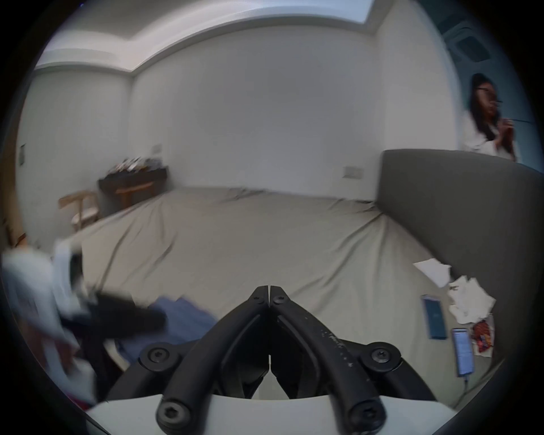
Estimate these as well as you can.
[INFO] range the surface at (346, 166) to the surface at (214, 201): 112 centimetres
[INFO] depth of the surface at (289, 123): 122 centimetres
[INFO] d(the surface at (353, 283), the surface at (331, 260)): 12 centimetres
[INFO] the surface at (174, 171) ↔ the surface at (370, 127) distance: 208 centimetres
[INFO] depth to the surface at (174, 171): 160 centimetres
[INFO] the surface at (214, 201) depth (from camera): 111 centimetres
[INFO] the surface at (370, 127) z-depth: 108 centimetres
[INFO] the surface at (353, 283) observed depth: 42 centimetres
